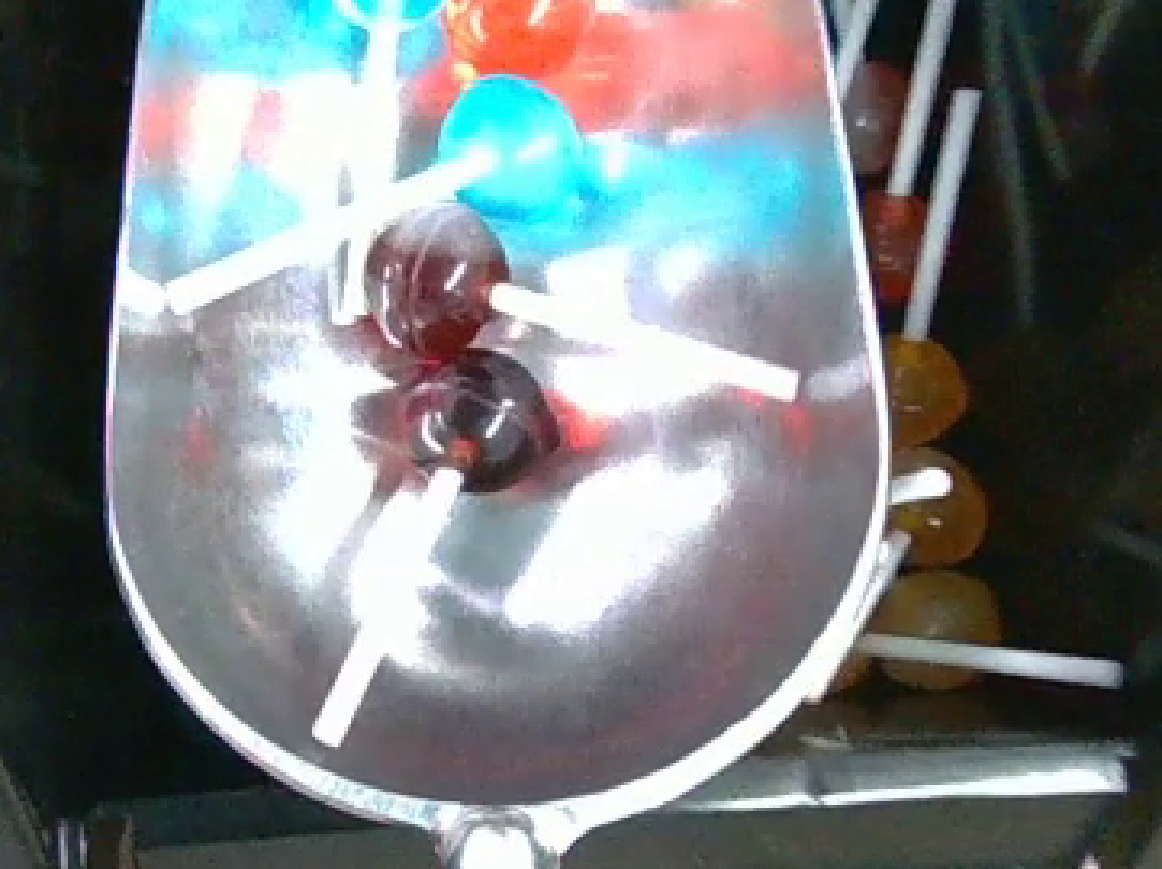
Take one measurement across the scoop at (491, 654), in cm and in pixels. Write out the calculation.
Real span ≈ 4.7 cm
Edge pixels: (143, 635), (827, 674)
Span in the image = √((827 − 143)² + (674 − 635)²) = 685 px
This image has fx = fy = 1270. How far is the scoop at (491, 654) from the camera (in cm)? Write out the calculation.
Distance = focal length × real span ÷ span in the image = 1270 × 4.7 ÷ 685 = 8.7 cm
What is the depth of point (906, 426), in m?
0.151
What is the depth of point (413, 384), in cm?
10.1
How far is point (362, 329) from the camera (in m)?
0.101
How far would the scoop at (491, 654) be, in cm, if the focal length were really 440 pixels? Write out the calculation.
Distance = focal length × real span ÷ span in the image = 440 × 4.7 ÷ 685 = 3.0 cm
